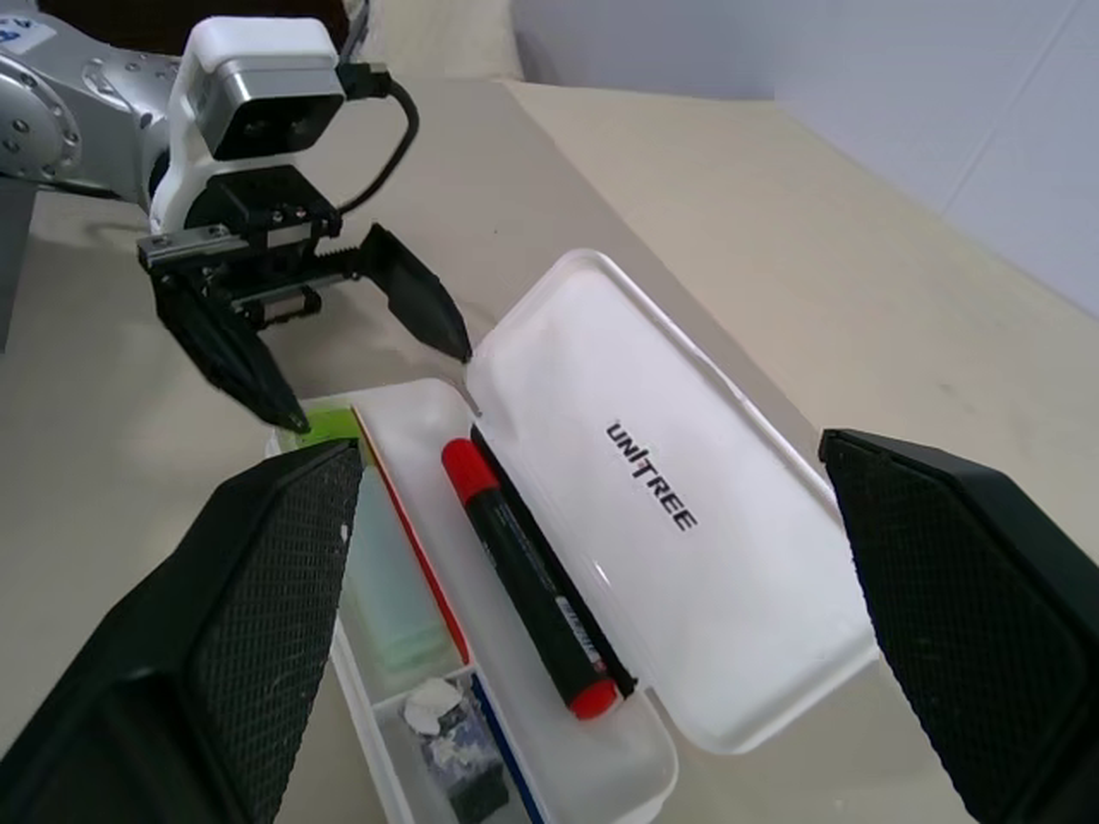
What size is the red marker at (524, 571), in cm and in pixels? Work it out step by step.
True size ≈ 12.3 cm
Edge pixels: (455, 439), (600, 714)
Apparent size = √((600 - 455)² + (714 - 439)²) = 311 px
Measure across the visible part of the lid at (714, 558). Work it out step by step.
True size ≈ 19.9 cm
Edge pixels: (513, 309), (823, 694)
Apparent size = √((823 - 513)² + (694 - 309)²) = 494 px
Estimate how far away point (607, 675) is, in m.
0.227
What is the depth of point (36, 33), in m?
0.265
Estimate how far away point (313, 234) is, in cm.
26.6
